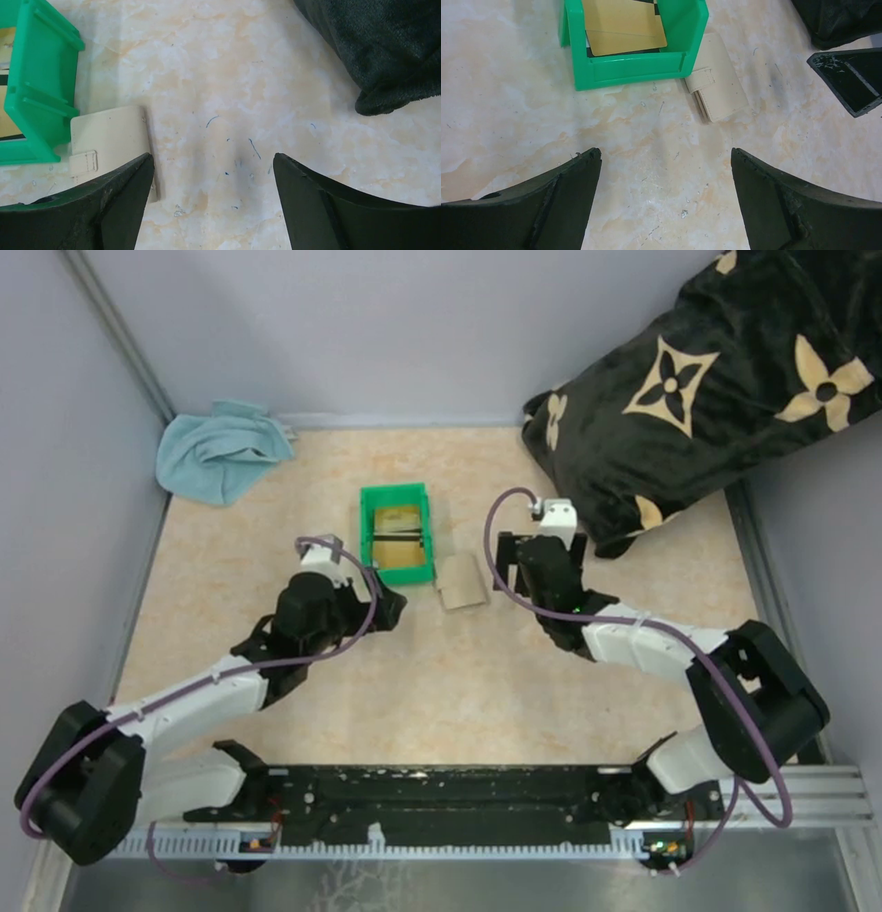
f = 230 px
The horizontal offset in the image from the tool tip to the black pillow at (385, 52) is 5.4 inches to the right.
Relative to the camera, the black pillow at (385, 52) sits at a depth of 7.0 inches.
